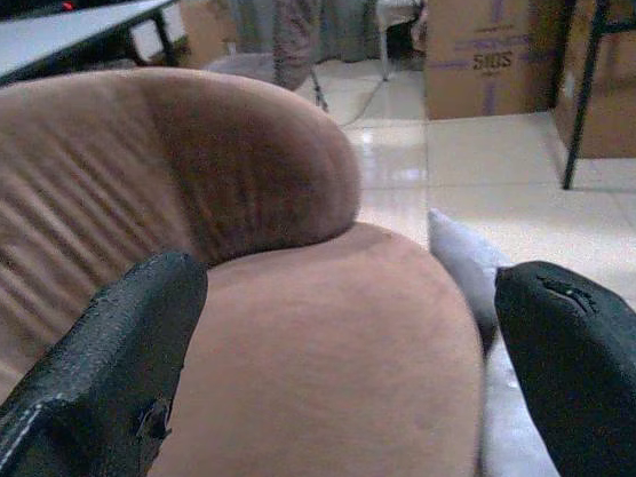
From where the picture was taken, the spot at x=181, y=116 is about 29.9 inches away.
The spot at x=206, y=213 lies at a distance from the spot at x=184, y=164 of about 3.5 inches.
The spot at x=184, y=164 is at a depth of 30.3 inches.
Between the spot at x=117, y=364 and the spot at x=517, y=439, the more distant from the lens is the spot at x=517, y=439.
